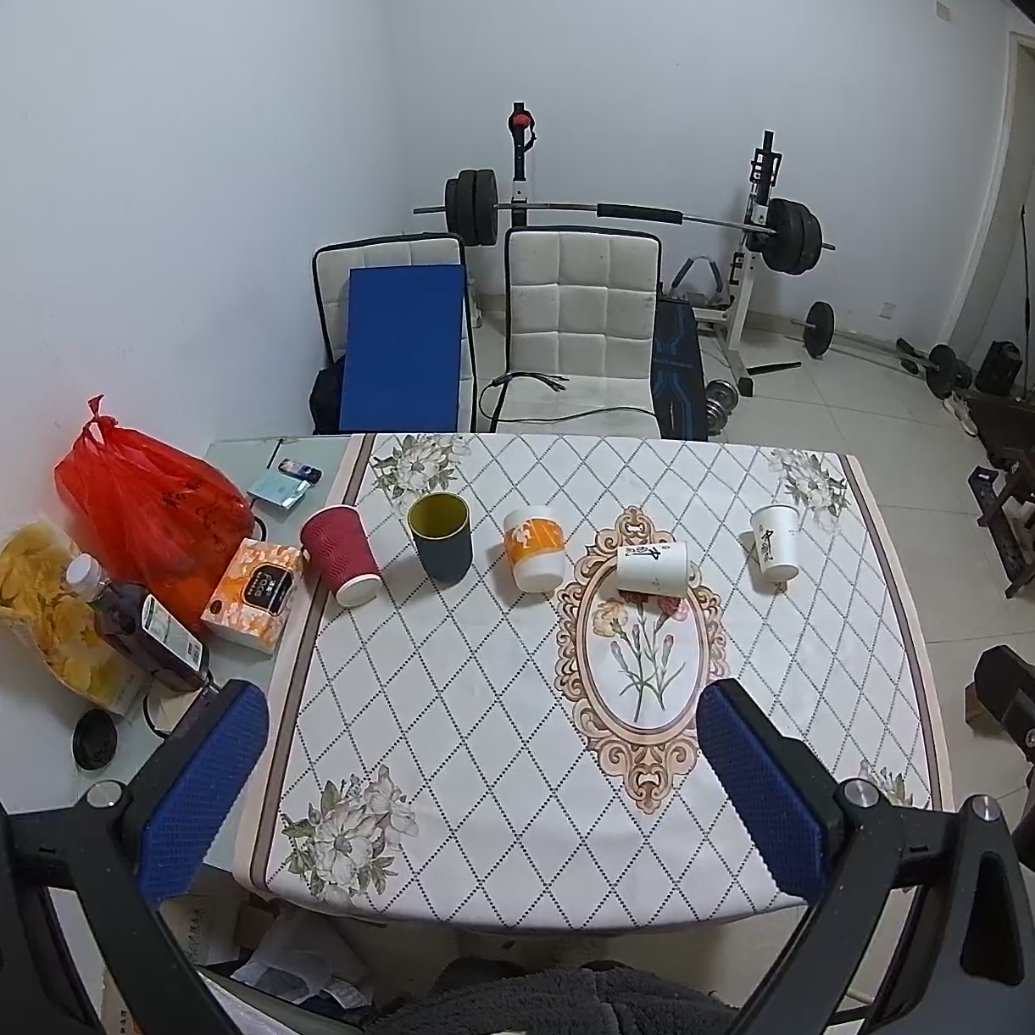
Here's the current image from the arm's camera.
Prompt: In a mirrored copy of the camera image, which side of the red ribbed cup at (333, 536) would the bottle at (136, 625) appear on: right or left?
a) right b) left
Response: a

Prompt: Suppose a caption reads 'the red ribbed cup at (333, 536) appears on the right side of the bottle at (136, 625)'. Is the caption in error?
a) no b) yes
Response: a

